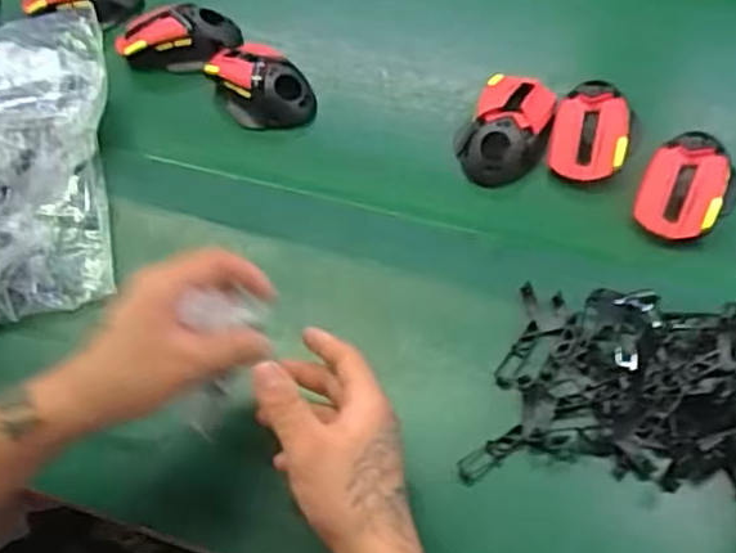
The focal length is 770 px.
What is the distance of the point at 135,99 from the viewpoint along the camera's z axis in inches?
30.08

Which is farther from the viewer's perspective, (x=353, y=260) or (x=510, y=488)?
(x=353, y=260)

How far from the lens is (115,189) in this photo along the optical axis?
26.67 inches

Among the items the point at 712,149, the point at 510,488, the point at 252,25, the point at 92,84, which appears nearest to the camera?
the point at 510,488

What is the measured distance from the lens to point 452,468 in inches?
20.82

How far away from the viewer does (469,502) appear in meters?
0.523

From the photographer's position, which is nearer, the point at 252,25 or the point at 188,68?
the point at 188,68

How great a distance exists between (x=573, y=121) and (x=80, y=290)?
0.432 metres

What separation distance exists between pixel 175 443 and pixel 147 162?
268mm

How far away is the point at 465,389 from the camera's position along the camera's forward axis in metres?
0.560

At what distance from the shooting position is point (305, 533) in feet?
1.726

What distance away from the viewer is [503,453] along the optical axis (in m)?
0.530

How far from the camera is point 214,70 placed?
0.725 meters

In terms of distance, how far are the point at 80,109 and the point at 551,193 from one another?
0.408 m

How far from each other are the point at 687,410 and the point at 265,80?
455mm

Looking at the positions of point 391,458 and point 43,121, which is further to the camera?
point 43,121

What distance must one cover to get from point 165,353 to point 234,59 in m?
0.345

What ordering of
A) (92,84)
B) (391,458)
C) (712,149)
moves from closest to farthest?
(391,458), (712,149), (92,84)

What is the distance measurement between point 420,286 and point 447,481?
0.537ft

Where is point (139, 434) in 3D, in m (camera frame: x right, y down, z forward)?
(-0.166, 0.115, 0.566)

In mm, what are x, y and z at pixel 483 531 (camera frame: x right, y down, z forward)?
(79, 174, 516)

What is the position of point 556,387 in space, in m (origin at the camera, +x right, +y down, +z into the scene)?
(0.136, 0.080, 0.546)

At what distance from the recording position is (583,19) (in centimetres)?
79.9
